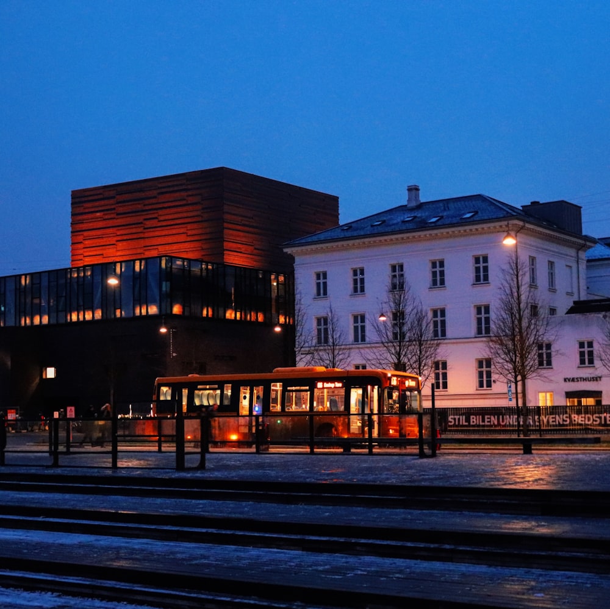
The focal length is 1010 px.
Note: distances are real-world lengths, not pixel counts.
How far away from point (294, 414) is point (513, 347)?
3102 cm

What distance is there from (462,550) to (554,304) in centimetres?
5961

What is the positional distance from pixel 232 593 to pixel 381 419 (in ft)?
57.7

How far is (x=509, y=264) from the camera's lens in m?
63.3

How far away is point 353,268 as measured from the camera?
7125cm

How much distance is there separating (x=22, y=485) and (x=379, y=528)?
33.7 ft

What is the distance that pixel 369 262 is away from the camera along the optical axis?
231ft

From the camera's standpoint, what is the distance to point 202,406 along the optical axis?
138ft

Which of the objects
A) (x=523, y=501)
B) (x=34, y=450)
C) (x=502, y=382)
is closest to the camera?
(x=523, y=501)

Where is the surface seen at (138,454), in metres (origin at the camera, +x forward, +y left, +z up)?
(27.56, 4.57, -4.11)

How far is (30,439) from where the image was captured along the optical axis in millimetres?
25359

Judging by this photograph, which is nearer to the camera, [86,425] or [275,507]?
[275,507]

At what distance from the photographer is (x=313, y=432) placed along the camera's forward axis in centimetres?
2797

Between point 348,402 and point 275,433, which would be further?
point 348,402

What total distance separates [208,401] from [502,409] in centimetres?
1589

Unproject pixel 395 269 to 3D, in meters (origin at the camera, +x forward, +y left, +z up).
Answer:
(69.38, -6.24, 2.44)

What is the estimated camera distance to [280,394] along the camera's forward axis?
39.4 m

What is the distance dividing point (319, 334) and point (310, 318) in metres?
1.39

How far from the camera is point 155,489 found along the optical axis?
17938 mm

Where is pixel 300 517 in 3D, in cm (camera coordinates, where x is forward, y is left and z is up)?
(1395, 6, -296)

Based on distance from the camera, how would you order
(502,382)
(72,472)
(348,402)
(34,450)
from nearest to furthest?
(72,472) < (34,450) < (348,402) < (502,382)

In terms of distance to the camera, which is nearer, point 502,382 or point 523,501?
point 523,501

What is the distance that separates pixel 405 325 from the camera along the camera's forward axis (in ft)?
220
